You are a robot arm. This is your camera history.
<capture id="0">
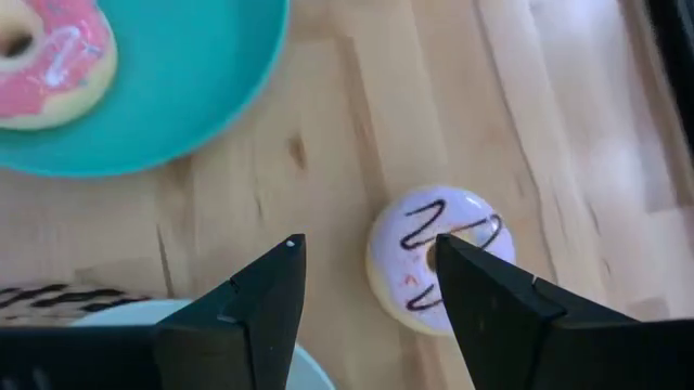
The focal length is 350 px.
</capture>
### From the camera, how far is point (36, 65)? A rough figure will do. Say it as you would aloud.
One hundred sixty-six millimetres

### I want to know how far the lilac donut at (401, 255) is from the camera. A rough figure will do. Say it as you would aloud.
One hundred eighty-three millimetres

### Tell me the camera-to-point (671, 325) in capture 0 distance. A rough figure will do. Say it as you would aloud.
Thirty-eight millimetres

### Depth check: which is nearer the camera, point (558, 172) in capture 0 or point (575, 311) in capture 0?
Point (575, 311) in capture 0

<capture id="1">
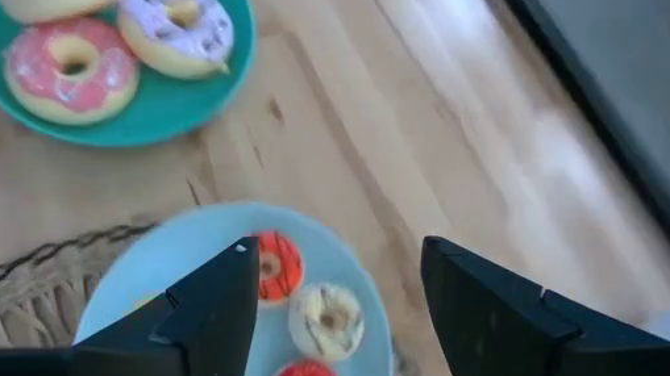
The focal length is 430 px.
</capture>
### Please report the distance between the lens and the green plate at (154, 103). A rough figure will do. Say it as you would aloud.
Three hundred eleven millimetres

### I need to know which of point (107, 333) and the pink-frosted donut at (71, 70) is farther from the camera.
The pink-frosted donut at (71, 70)

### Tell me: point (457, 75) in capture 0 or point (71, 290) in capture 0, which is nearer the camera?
Point (71, 290) in capture 0

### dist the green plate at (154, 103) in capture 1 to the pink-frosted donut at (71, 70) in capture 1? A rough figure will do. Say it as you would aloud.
Fifty-eight millimetres

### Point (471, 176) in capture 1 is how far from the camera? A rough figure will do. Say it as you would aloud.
Three hundred sixty-five millimetres

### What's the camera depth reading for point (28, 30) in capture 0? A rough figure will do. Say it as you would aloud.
One hundred sixty-eight millimetres

